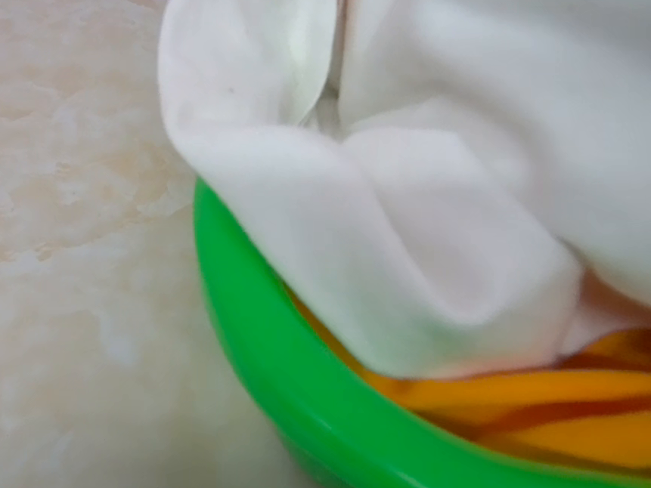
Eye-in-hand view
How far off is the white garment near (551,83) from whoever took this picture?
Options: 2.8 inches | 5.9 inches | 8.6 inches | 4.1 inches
4.1 inches
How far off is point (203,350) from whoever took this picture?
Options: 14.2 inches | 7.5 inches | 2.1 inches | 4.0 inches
7.5 inches
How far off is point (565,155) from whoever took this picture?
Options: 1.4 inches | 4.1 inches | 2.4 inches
4.1 inches
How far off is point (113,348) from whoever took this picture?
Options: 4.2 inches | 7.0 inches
7.0 inches
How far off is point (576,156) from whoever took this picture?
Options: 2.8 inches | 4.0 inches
4.0 inches
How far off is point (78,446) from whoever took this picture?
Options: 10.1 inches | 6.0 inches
6.0 inches
